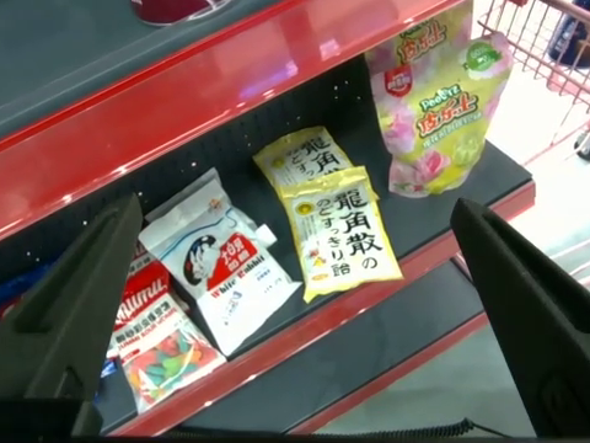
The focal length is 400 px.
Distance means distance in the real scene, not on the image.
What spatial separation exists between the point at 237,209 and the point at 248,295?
15.3 cm

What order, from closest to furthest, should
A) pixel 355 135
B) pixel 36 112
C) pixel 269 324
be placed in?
pixel 36 112, pixel 269 324, pixel 355 135

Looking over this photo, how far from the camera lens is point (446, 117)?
0.532 meters

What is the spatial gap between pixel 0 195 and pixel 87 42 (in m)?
0.088

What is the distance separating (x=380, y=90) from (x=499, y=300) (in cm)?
43.7

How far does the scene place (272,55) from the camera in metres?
0.210

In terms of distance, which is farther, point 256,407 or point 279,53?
point 256,407

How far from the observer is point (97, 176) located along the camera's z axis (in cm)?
19.8

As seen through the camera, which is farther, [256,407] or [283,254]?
[256,407]

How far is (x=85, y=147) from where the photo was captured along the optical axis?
0.191m

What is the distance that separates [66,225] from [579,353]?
2.138ft

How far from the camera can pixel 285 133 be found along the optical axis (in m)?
0.701

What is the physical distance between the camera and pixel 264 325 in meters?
0.537

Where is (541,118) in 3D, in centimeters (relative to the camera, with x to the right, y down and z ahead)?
(66.8, -27.8, 116.4)

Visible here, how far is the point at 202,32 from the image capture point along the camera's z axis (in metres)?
0.194

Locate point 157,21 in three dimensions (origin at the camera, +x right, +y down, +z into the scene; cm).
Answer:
(-6.7, -9.8, 19.8)

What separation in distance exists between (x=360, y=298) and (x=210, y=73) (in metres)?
0.419

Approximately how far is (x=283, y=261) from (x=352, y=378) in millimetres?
418

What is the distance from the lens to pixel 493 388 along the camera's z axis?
922 mm

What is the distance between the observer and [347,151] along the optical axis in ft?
2.208

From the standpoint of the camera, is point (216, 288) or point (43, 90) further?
point (216, 288)

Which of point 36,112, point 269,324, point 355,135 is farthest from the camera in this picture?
point 355,135

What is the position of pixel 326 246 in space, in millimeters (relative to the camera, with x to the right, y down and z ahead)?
(42, 36, 564)
